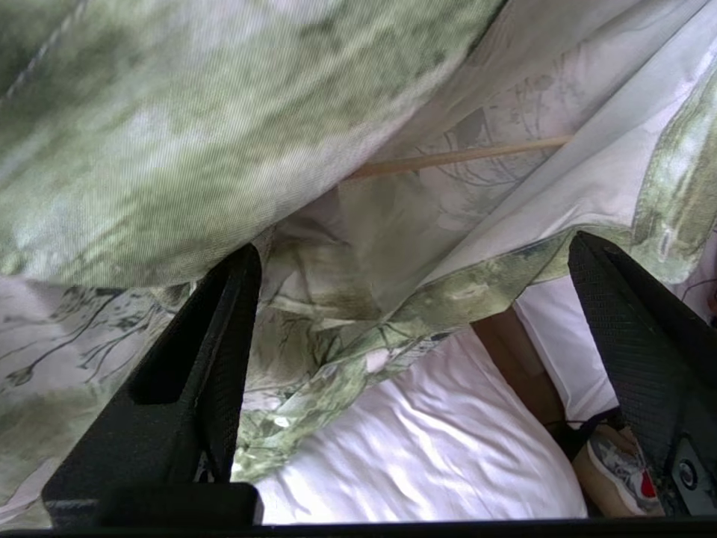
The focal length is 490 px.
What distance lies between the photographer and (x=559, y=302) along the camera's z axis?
1.236m

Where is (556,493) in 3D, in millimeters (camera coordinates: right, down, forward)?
(300, 341, 714)

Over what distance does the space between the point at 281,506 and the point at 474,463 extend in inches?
11.21

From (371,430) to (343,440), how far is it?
0.138 feet

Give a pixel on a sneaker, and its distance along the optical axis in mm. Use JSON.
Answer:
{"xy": [618, 463], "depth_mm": 1329}

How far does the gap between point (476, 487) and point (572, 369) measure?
2.343 ft

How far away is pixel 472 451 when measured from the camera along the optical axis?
69.4cm

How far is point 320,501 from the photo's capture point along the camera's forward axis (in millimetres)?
583

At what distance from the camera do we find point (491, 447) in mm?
709

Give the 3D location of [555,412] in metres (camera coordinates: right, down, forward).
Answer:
(0.557, 0.407, 1.339)

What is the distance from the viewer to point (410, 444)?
66.6 centimetres

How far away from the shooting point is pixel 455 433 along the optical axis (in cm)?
70.2

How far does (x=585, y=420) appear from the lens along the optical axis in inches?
50.90

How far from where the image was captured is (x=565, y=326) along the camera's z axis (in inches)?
48.78

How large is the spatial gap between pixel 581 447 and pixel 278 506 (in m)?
1.059
